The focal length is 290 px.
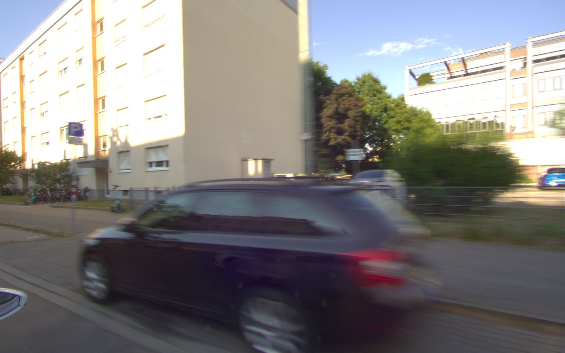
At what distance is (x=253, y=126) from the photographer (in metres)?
20.0

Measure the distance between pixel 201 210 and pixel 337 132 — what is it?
25.1 m

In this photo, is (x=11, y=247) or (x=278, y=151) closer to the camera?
(x=11, y=247)

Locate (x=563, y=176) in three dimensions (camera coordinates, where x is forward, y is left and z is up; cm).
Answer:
(1844, -1794, 31)

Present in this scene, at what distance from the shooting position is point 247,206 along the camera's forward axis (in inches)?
103

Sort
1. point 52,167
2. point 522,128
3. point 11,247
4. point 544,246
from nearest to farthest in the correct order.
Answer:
point 544,246, point 11,247, point 52,167, point 522,128

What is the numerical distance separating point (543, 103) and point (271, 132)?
34.3m

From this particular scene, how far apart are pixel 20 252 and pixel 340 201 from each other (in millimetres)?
7649

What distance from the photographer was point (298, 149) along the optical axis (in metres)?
24.7

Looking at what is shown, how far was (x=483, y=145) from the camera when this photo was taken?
25.3 feet

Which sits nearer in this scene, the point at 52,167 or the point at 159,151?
the point at 159,151

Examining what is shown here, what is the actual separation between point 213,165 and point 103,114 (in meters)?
11.1

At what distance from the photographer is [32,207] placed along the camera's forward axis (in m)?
17.3

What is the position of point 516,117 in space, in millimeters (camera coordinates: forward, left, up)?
(36117, -29148, 7755)

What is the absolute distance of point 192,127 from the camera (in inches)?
625

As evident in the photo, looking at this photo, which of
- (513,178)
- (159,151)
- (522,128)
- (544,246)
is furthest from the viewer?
(522,128)

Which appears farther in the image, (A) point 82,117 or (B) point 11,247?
(A) point 82,117

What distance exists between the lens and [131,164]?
18797mm

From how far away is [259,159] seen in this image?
18146 millimetres

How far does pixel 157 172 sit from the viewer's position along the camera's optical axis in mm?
17032

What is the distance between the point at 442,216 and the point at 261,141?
14.2 m

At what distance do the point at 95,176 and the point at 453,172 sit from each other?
2349 centimetres

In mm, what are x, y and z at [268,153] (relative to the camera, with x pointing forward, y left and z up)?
(21297, 1078, 2015)
